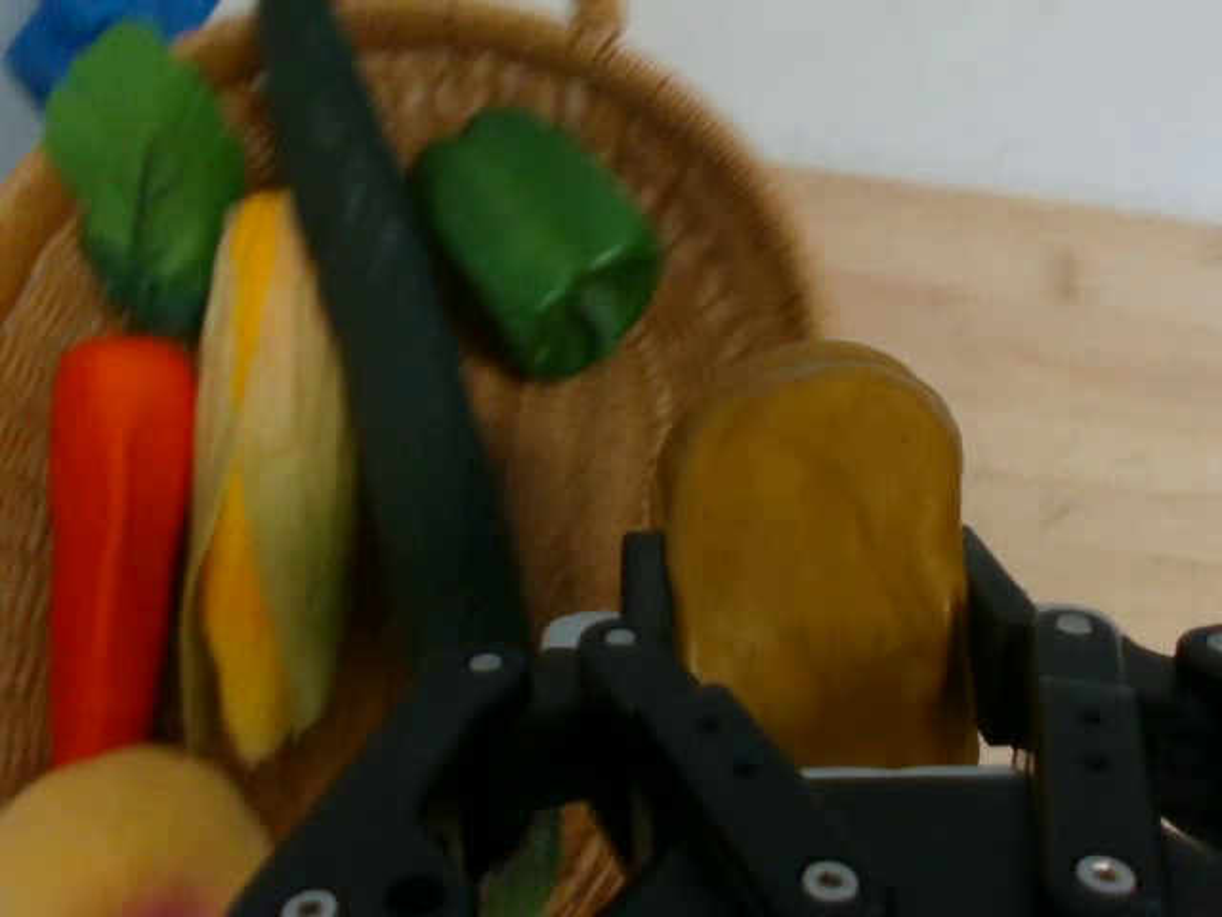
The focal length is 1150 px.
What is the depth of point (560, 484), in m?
0.421
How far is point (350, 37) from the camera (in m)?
0.375
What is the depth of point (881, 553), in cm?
16.9
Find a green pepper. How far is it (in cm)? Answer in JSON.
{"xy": [545, 234], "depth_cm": 37.2}
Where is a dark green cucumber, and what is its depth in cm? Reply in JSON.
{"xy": [340, 134], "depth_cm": 34.9}
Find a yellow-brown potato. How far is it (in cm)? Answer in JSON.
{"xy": [808, 488], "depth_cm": 17.2}
